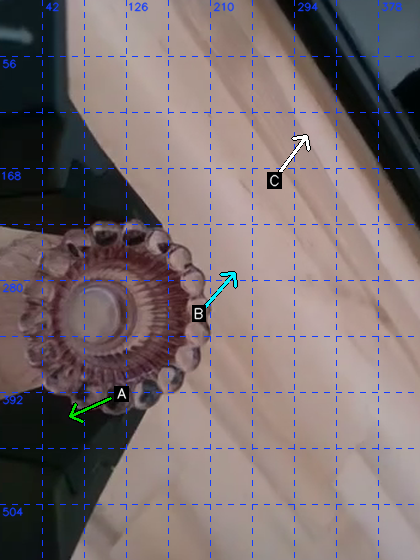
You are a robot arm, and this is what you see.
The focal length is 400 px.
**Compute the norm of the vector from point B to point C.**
91 mm.

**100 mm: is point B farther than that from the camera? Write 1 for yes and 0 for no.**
1

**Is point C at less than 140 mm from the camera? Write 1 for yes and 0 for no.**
0

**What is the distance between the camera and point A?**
77 mm.

